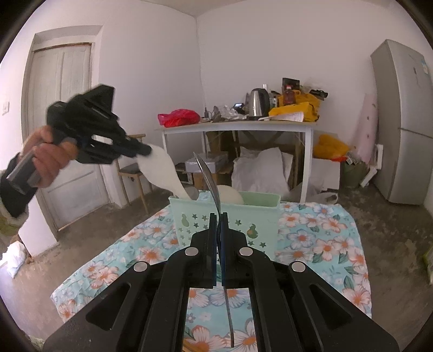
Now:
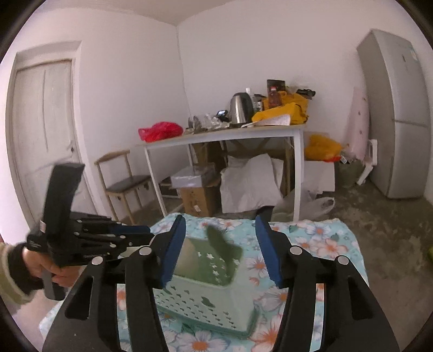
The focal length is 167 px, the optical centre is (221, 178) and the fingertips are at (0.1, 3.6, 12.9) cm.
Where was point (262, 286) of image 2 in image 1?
[279, 245]
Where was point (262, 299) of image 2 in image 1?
[279, 255]
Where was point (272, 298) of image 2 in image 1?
[287, 255]
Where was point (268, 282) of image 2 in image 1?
[283, 243]
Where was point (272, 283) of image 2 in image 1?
[286, 244]
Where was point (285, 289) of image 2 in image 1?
[297, 249]
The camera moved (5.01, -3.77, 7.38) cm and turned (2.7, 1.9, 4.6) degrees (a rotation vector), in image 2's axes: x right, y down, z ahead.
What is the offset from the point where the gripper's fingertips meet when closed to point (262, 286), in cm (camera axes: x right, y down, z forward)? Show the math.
Same point in image 1: (279, 245)
Lens distortion: too large to triangulate
Estimated depth: about 23.1 cm
Right of the camera: about 6.9 cm
Down from the camera: about 18.2 cm
From the fingertips = (right, down, depth) - fingertips = (6.9, 18.2, 23.1) - (0.1, 3.6, 12.9) = (6.8, 14.6, 10.2) cm
Is that point where the fingertips would close? no
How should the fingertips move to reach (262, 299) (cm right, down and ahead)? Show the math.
Same point in image 1: (279, 255)
Lens distortion: too large to triangulate
Estimated depth: about 20.7 cm
Right of the camera: about 6.4 cm
Down from the camera: about 19.1 cm
From the fingertips = (right, down, depth) - fingertips = (6.4, 19.1, 20.7) - (0.1, 3.6, 12.9) = (6.3, 15.5, 7.8) cm
Is that point where the fingertips would close? no
